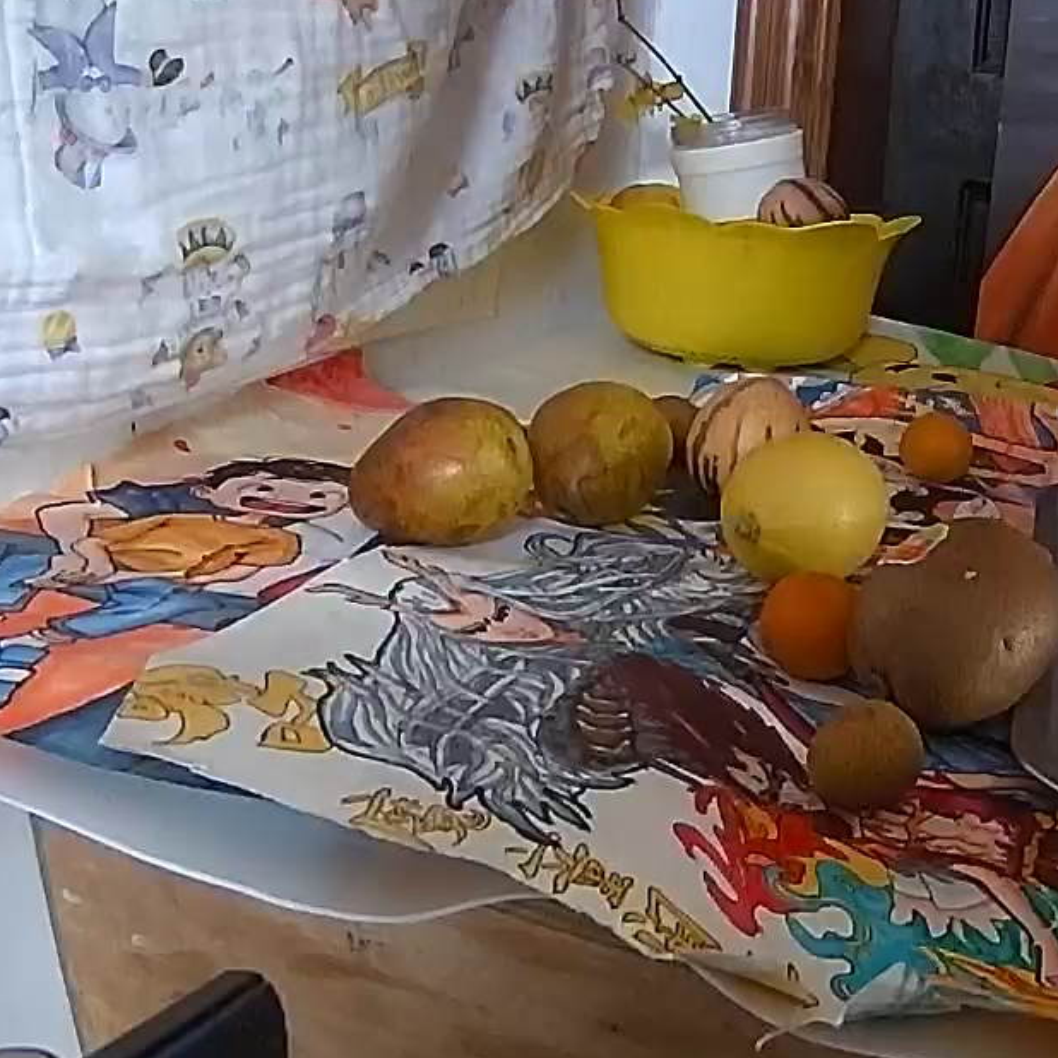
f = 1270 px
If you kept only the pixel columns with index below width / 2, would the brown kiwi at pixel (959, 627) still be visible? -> No
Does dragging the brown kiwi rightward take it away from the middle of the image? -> Yes
